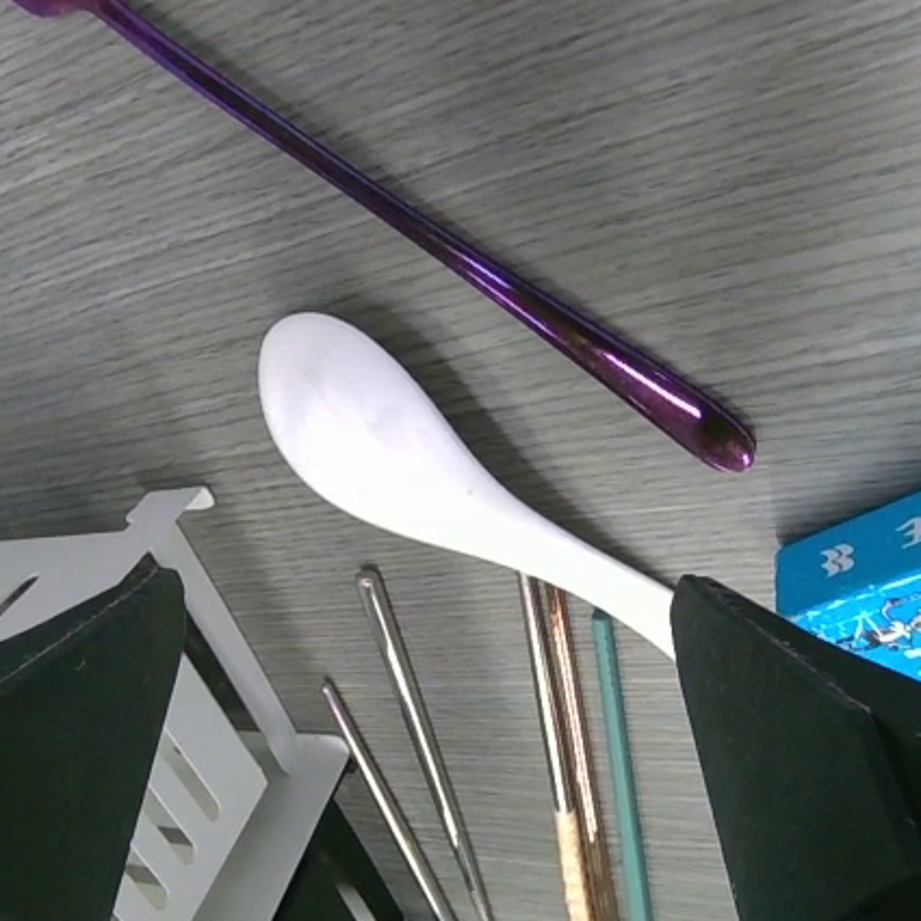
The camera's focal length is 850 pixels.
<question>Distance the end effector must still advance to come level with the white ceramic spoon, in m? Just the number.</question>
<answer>0.04</answer>
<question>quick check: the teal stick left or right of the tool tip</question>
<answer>right</answer>
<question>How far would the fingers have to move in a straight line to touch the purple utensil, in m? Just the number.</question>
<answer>0.06</answer>
